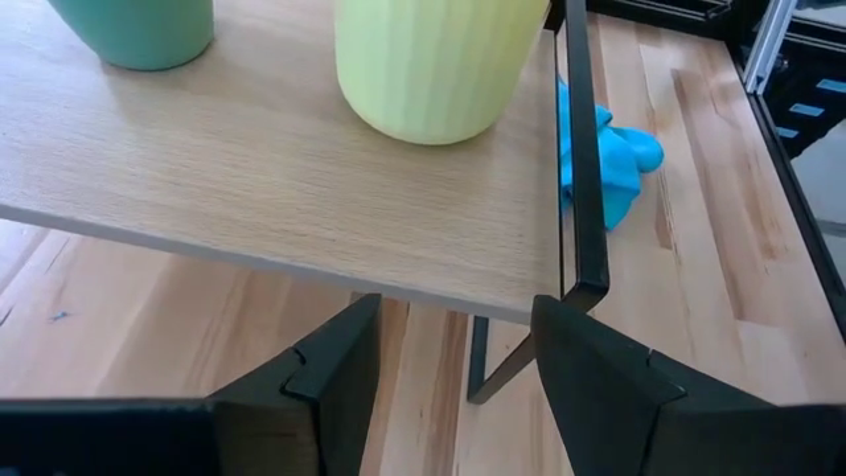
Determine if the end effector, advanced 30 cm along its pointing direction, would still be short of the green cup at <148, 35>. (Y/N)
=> N.
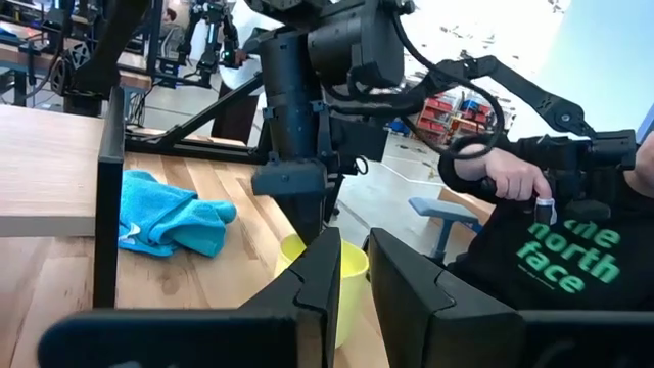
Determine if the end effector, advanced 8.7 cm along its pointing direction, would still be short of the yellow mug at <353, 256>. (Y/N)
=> Y.
